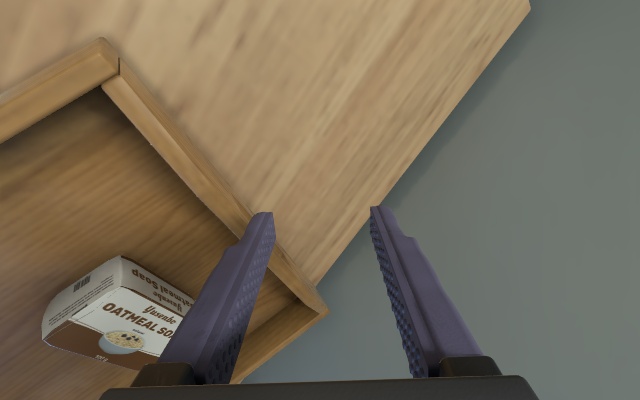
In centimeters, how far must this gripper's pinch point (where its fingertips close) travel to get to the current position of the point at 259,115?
10.5

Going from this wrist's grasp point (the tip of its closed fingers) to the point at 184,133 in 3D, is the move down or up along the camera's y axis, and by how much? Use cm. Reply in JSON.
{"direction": "up", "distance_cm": 5.6}

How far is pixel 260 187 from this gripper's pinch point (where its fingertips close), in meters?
0.108

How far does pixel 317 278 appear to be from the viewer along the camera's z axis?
37.4cm

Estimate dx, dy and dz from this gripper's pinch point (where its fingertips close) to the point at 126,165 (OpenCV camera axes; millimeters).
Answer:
(-124, -34, 23)

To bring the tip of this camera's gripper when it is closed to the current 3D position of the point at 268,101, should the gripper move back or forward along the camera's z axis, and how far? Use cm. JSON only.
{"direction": "forward", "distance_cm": 5.4}

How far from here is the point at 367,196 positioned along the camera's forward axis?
33.5cm

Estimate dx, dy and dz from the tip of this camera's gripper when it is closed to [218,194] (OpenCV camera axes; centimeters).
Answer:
(-6.0, -1.6, 0.5)

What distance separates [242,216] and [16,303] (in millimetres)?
167

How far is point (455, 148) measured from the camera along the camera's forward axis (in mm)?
334

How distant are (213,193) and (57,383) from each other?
0.246 metres

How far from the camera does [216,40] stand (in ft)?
0.607

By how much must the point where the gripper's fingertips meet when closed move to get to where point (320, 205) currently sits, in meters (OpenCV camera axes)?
(-0.001, -0.007, 0.139)

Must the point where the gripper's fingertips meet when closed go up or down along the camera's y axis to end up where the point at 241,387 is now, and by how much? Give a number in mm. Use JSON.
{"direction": "down", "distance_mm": 23}

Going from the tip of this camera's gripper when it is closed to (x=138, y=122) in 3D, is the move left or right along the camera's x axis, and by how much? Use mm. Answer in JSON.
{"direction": "left", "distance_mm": 88}

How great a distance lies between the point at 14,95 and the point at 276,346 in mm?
301

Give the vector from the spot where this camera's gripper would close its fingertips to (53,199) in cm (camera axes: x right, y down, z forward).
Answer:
(-16.2, -1.3, 1.3)

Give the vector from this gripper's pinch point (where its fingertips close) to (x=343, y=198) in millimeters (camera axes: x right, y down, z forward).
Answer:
(24, -14, 150)

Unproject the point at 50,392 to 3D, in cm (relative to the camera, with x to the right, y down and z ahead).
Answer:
(-23.2, 16.6, 25.9)

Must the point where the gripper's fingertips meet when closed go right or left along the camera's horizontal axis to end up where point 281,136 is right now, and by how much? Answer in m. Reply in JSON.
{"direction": "left", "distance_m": 0.032}
